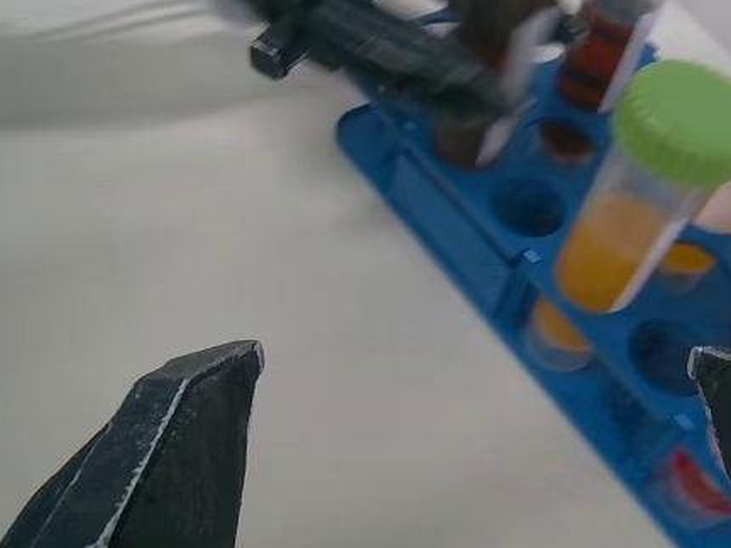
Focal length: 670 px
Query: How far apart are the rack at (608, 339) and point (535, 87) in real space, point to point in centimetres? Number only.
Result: 11.7
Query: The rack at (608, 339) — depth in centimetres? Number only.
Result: 20.7
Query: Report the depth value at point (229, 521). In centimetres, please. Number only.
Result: 8.5
